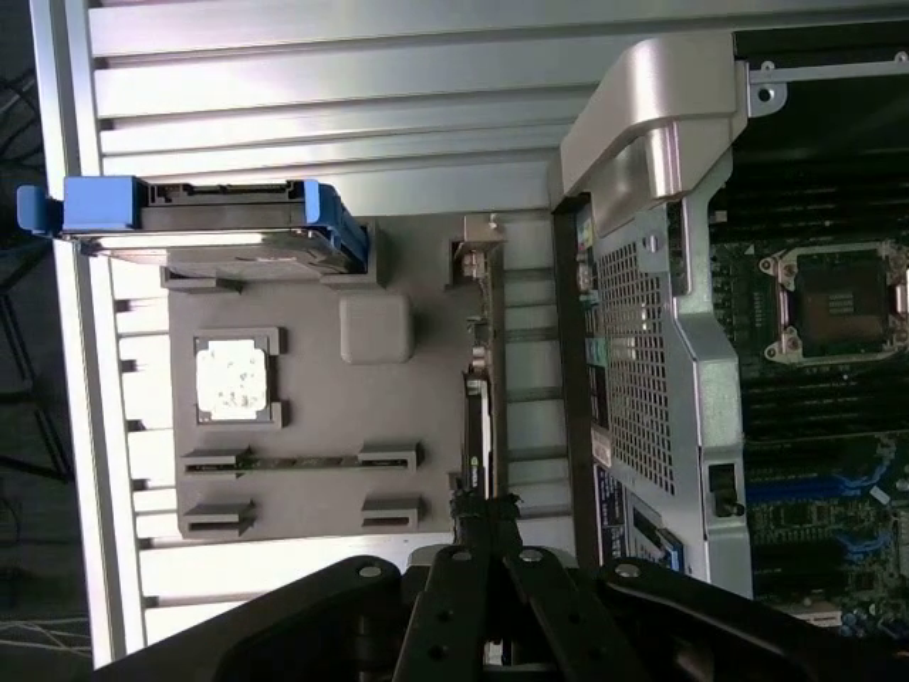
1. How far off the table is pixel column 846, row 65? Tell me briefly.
It's 15 cm up.
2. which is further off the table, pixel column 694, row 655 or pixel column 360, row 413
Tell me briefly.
Pixel column 694, row 655 is higher.
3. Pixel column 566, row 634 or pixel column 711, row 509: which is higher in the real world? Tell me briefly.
Pixel column 566, row 634 is higher.
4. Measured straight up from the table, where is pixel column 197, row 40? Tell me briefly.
It's 0 cm up.
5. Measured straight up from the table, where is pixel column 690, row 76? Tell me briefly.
Its height is 16 cm.
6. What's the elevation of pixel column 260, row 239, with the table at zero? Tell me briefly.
It's 15 cm up.
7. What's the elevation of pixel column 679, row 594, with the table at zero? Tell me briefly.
Its height is 27 cm.
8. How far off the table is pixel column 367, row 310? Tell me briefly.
Its height is 14 cm.
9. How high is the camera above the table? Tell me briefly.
The camera is at 36 cm.
